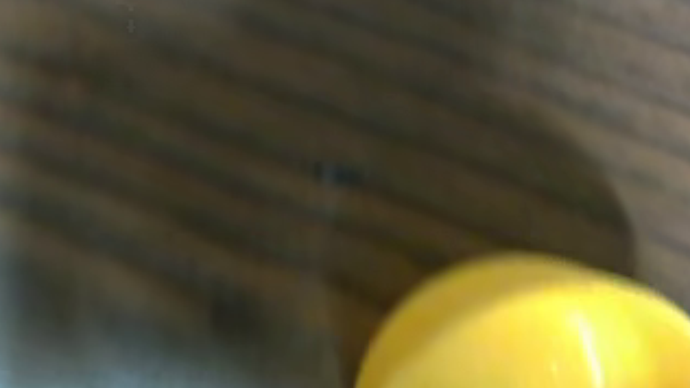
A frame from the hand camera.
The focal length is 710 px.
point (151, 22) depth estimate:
0.142 m
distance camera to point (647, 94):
0.163 m
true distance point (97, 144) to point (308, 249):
0.049 m
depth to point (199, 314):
0.143 m
